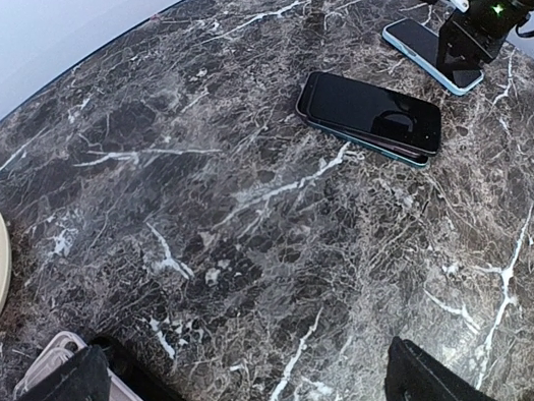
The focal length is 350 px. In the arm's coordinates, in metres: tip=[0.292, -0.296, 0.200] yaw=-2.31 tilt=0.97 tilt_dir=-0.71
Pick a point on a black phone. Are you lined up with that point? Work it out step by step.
Black phone: at (373, 114)
Going straight down, the gripper lands at: (258, 372)
Gap right in the image ≈ 0.128 m
Gap up in the image ≈ 0.235 m
Image right, in the arm's axes = (cos(yaw), sin(yaw)) = (cos(-2.31), sin(-2.31)) = (-0.674, -0.739)
Image up, in the arm's axes = (-sin(yaw), cos(yaw)) = (0.739, -0.674)
Move = gap right × image right + gap up × image up = 0.128 × (-0.674, -0.739) + 0.235 × (0.739, -0.674) = (0.087, -0.253) m
Goal = tip + move = (0.292, -0.296) + (0.087, -0.253) = (0.379, -0.549) m
Distance to move = √(0.087² + (-0.253)²) = 0.268 m
Lined up (within 0.02 m)? 0.268 ≥ 0.02, so no
